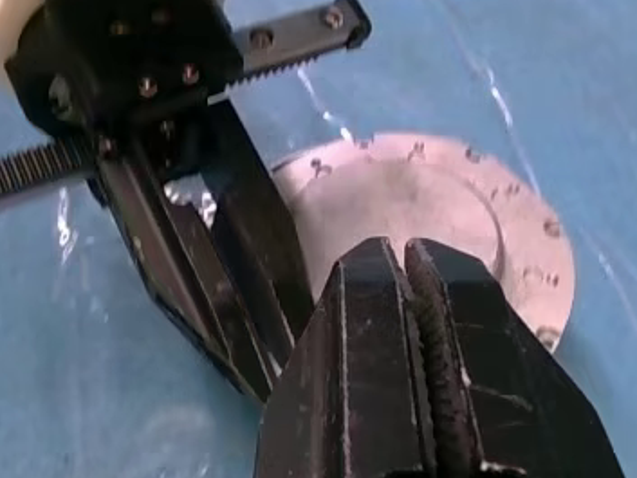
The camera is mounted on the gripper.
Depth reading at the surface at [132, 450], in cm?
20.3 cm
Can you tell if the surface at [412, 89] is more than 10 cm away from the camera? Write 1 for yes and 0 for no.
1
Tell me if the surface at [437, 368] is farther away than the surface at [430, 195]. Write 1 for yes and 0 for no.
0
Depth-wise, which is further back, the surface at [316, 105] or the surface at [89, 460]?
the surface at [316, 105]
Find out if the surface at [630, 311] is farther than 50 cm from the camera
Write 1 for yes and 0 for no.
0
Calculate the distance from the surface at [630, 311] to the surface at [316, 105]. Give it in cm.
14.0 cm
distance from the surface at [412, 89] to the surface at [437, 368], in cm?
22.6 cm
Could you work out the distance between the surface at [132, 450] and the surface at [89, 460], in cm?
1.2 cm
